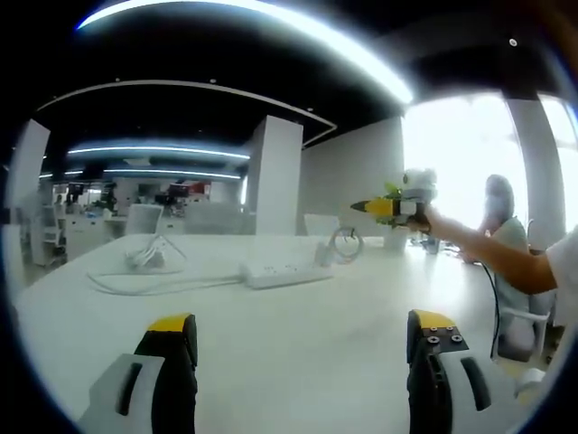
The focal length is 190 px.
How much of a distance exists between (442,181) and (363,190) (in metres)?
1.156

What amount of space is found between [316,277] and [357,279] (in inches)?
4.10

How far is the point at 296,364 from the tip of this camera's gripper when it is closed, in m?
0.084

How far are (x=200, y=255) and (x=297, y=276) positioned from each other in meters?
0.254

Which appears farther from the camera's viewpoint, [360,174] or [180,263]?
[360,174]

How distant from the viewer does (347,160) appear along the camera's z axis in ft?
9.394

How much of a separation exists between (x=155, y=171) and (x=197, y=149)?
1.112 meters

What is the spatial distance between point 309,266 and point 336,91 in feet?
8.671

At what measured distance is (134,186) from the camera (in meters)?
3.051

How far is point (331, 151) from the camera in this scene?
3.172m

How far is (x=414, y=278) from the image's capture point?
42.8 centimetres

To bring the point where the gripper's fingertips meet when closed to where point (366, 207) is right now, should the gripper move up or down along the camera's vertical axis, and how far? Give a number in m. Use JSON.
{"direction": "up", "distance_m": 0.081}

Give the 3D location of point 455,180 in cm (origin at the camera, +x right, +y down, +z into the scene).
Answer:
(173.9, -49.1, 151.8)

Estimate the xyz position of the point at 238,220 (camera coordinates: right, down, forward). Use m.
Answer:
(-0.378, -0.033, 1.210)

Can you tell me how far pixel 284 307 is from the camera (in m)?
0.260

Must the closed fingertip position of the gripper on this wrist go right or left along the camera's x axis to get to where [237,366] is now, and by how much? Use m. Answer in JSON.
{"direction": "left", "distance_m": 0.051}

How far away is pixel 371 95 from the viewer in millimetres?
1990

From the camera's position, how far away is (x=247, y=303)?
0.260 metres

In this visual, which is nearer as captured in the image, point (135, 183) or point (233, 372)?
point (233, 372)

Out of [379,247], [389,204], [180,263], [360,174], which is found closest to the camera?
[389,204]

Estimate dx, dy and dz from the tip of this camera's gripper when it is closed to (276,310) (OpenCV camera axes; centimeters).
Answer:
(-2.6, 7.0, 12.6)

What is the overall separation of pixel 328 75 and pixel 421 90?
1.203 meters

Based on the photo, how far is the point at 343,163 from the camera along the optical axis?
2.929 metres

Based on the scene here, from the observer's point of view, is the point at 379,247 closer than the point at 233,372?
No

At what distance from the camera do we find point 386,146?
222.8 cm

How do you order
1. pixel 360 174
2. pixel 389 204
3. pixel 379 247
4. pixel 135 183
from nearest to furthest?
1. pixel 389 204
2. pixel 379 247
3. pixel 360 174
4. pixel 135 183

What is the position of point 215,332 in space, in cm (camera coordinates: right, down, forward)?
(-9.1, 12.0, 17.6)
